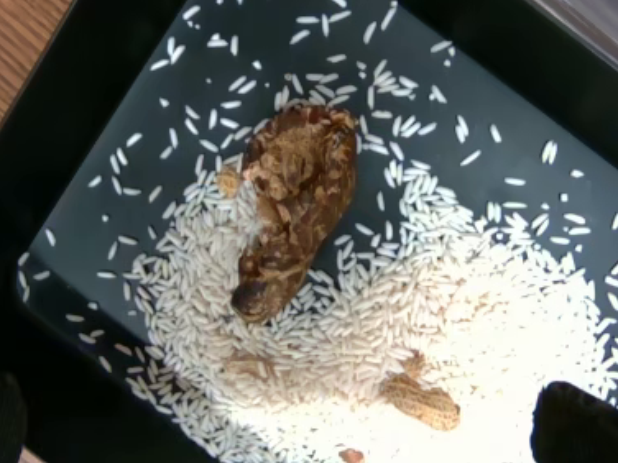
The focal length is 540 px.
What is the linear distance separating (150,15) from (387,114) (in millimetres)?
79

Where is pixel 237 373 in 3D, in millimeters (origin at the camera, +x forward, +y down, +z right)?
(191, 50, -26)

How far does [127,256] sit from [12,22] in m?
0.091

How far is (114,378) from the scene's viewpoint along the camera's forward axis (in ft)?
0.646

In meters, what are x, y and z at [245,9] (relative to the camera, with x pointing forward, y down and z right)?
(0.167, -0.071, -0.020)

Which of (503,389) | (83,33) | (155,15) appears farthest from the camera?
(503,389)

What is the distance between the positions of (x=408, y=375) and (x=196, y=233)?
0.284ft

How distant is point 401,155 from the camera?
17.2 cm

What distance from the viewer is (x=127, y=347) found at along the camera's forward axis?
0.194m

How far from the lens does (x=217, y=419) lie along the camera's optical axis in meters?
0.196

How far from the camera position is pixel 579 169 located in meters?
0.169

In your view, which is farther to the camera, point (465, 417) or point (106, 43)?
point (465, 417)

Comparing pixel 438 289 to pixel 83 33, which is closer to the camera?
pixel 83 33

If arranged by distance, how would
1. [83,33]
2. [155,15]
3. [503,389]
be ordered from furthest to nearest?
[503,389], [155,15], [83,33]

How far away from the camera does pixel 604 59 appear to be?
125 millimetres

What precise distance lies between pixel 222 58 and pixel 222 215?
5.2 centimetres

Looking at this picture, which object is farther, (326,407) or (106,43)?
(326,407)

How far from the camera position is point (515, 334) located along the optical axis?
0.588 feet

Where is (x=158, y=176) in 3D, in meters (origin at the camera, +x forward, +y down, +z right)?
(0.180, -0.019, -0.052)

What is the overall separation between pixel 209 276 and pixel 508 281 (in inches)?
3.90

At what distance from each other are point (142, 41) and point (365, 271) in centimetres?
10.3

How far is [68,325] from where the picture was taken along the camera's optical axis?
194mm

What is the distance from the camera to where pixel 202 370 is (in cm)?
19.2
